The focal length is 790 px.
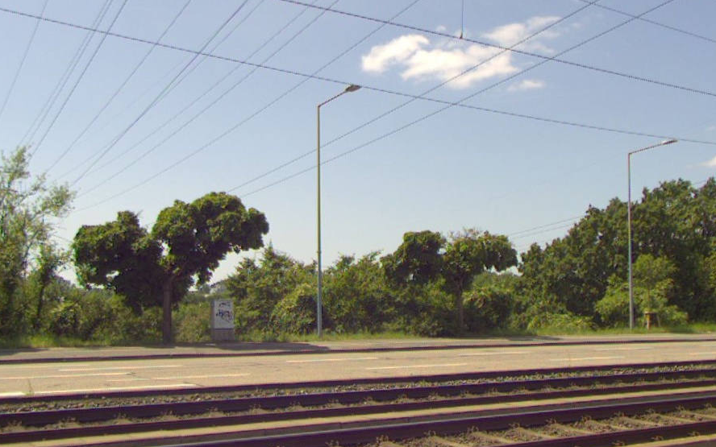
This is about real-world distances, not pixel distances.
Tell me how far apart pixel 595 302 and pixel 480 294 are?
29.5ft

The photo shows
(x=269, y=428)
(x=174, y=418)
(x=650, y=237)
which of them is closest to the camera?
(x=269, y=428)

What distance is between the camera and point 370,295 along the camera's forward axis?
3355 centimetres

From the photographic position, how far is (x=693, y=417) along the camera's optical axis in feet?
31.5

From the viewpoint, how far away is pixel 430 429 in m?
8.88

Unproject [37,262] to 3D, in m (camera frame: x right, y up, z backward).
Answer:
(-12.01, -1.39, -28.76)

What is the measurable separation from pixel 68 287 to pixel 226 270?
865cm

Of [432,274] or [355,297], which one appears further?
[432,274]

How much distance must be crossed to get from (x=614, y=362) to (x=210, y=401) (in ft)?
31.8

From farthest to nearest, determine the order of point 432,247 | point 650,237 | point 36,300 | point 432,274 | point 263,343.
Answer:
point 650,237, point 432,274, point 432,247, point 36,300, point 263,343

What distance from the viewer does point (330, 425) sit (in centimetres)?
843

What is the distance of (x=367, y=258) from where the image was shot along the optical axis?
3518 centimetres

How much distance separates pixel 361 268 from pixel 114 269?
11.3 metres

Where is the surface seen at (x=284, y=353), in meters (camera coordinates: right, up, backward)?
(-1.90, -3.19, -20.09)

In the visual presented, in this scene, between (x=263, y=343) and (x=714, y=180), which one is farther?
(x=714, y=180)

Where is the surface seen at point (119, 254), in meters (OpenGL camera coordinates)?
(-7.85, -0.96, -25.52)

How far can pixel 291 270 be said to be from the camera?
3564cm

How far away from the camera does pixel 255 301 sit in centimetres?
3336

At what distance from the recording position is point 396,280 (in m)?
32.8

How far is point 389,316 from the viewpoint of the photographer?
32.0 meters

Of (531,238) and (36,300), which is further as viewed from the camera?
(531,238)

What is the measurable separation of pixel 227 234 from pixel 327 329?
5.31 m

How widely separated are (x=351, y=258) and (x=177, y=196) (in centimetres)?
1017
